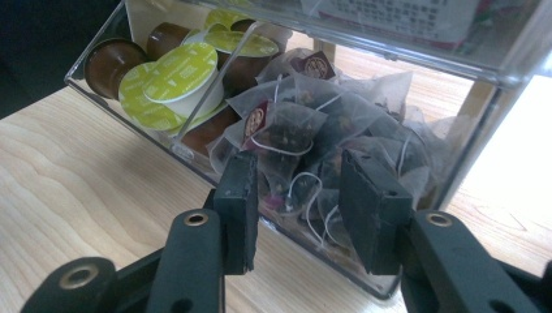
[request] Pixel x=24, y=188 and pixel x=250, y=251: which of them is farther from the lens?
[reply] Pixel x=24, y=188, I'd say.
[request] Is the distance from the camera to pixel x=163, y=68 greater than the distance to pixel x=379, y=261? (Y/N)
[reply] Y
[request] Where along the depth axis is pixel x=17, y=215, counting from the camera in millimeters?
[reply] Close to 227 mm.
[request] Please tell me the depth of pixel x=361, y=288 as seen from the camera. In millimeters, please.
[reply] I'd estimate 99 mm.
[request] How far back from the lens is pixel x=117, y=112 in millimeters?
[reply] I'd say 185 mm.
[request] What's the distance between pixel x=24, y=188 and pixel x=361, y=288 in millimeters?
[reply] ~292 mm
